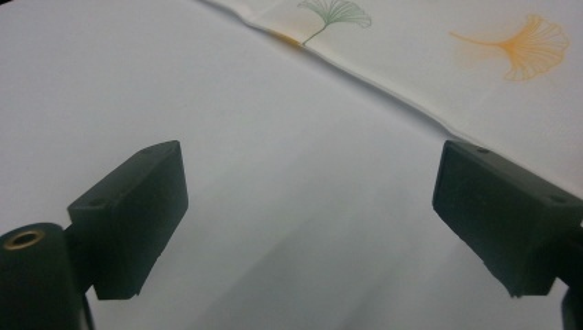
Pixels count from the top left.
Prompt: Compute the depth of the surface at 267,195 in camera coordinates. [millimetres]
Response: 143 millimetres

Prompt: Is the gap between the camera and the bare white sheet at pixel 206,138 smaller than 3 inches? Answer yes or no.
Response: no

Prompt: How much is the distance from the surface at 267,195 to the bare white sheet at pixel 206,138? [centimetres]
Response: 5.3 centimetres

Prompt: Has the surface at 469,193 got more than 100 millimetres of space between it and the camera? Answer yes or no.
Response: no

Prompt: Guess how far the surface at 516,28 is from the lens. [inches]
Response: 7.7 inches

